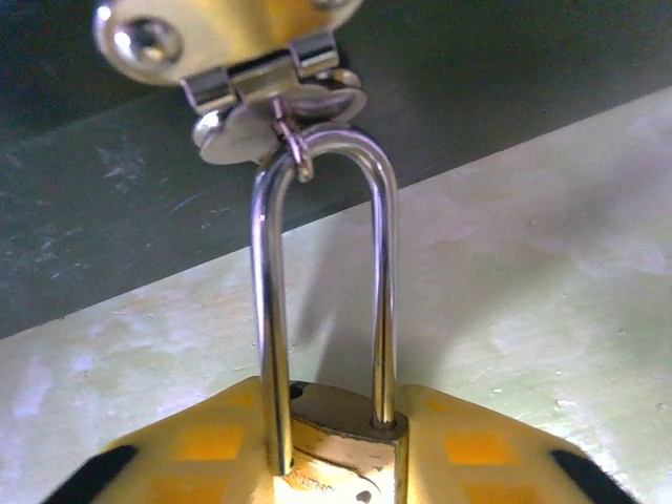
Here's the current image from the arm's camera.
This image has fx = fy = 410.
(1) What distance is the little brass hasp seen at 225,41 from the camera at? Measure in centimetres. Format: JSON
Solution: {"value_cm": 4.8}
(2) farther from camera: the padlock seen at 340,449 or the point at 495,397? Format: JSON
Solution: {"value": "point at 495,397"}
(3) What's the z-distance of the point at 127,244 from the camera? Measure in centimetres. Format: JSON
Solution: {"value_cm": 8.9}
(4) What distance is the point at 206,28 from the camera at? Measure in centimetres. Format: JSON
Solution: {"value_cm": 4.6}
